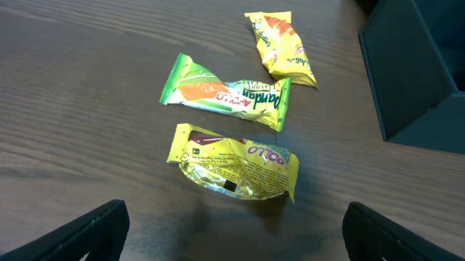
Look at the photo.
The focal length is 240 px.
Relative to the gripper in the camera image, which side does the crinkled yellow snack packet at pixel [285, 60] leave unoccupied, left or right?
=> Left.
If a level laser beam moves downward across the image from its top, which of the crinkled yellow snack packet at pixel [285, 60] or the green-and-orange packet at pixel [251, 100] does it cross first?
=> The crinkled yellow snack packet.
